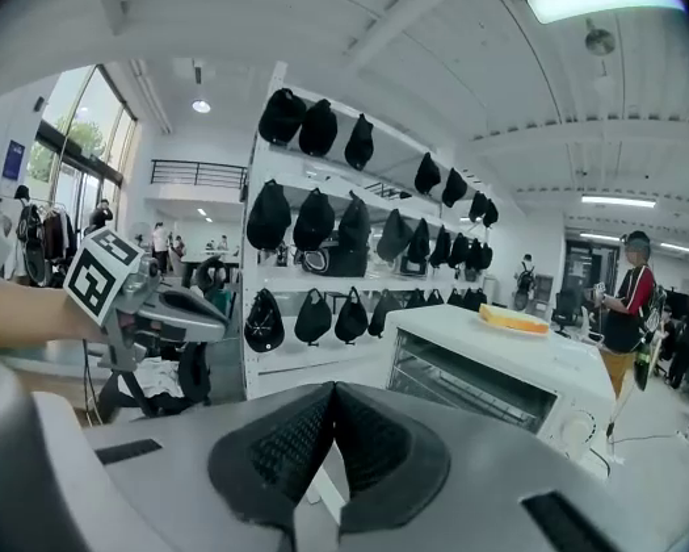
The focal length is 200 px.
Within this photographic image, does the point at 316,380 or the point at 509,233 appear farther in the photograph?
the point at 509,233

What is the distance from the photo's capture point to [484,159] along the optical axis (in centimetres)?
250.6

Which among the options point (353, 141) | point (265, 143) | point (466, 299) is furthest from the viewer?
point (466, 299)

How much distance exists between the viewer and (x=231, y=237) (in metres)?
6.038

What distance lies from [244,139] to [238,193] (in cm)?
181.4

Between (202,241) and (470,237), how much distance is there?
7.163 meters

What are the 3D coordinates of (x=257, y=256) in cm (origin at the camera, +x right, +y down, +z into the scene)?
(-33.8, -7.7, 73.5)

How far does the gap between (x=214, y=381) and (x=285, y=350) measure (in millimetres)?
773

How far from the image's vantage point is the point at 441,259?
123.9 cm

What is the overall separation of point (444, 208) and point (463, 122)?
45.95 inches

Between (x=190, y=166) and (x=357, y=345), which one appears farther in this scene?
(x=190, y=166)

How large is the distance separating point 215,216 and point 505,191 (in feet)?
25.681

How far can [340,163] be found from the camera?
1431 mm

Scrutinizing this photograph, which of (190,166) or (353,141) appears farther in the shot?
(190,166)

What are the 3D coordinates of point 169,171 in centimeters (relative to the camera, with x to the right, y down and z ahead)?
(-534.8, -332.3, 452.5)

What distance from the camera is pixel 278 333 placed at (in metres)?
0.765

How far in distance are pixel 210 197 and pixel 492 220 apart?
6.970 meters

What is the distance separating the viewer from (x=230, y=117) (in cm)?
447.1

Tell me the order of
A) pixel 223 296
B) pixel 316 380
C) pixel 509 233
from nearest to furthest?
pixel 316 380 < pixel 223 296 < pixel 509 233

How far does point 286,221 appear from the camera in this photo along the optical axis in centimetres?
68.6

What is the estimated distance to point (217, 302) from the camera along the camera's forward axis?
2130 millimetres

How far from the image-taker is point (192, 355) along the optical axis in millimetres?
773

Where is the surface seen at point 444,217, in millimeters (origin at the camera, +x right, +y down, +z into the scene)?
(1165, -691, 2154)
